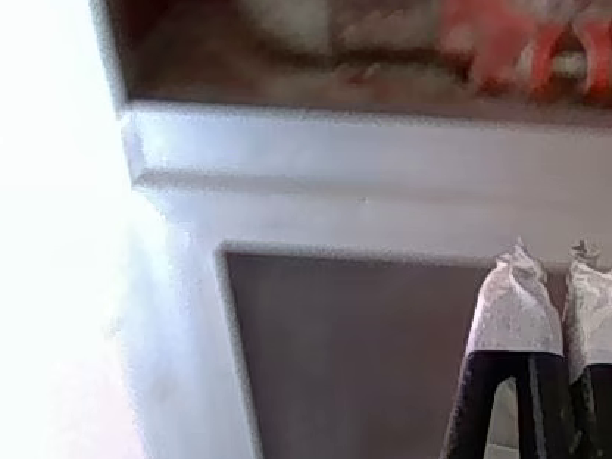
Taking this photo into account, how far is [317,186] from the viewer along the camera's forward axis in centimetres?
46.7

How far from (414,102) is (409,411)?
0.176m

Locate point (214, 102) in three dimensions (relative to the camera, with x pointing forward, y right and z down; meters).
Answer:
(0.467, -0.040, -0.058)

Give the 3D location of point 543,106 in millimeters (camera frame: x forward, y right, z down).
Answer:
(439, 110, -57)

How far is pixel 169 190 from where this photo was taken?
1.616 ft

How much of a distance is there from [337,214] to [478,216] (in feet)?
0.227

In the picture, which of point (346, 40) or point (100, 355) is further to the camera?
point (100, 355)

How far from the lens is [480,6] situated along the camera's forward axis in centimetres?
46.7

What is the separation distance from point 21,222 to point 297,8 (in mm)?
413

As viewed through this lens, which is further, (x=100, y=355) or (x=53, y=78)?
(x=100, y=355)

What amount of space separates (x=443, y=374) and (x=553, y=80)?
0.565 ft

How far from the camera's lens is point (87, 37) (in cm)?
45.8

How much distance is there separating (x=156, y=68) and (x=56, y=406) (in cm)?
54.2

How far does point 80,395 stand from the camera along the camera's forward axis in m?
0.935

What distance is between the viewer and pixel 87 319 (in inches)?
34.66

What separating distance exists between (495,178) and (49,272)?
1.693ft

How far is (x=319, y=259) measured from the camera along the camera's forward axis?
49.3 cm

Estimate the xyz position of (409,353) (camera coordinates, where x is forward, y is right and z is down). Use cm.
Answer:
(51.3, 5.6, 6.7)

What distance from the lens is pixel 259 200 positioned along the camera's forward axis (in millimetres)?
481

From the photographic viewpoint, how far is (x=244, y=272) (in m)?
0.511

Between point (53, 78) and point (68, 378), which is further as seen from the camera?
point (68, 378)
